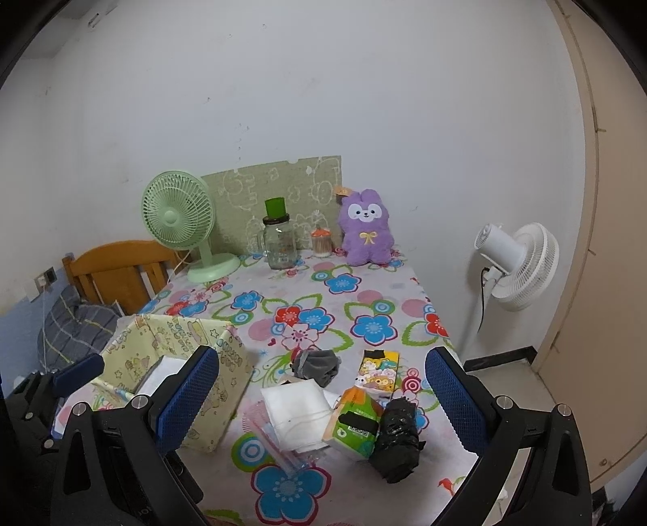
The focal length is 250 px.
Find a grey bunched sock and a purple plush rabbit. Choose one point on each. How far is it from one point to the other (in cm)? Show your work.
Grey bunched sock: at (318, 364), depth ≈ 31.8 cm
Purple plush rabbit: at (366, 229), depth ≈ 62.7 cm
Difference in the image plane ≈ 26.8 cm
Depth difference = 62.7 − 31.8 = 30.9 cm
Distance = √(difference in the image plane² + depth difference²) = √(26.8² + 30.9²) = 40.9 cm
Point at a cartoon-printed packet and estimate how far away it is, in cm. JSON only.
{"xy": [380, 374], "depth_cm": 29.8}
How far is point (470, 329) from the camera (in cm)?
91.7
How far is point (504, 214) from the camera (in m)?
0.69
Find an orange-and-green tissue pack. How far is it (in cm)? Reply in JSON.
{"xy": [356, 421], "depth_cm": 23.0}
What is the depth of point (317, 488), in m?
0.19
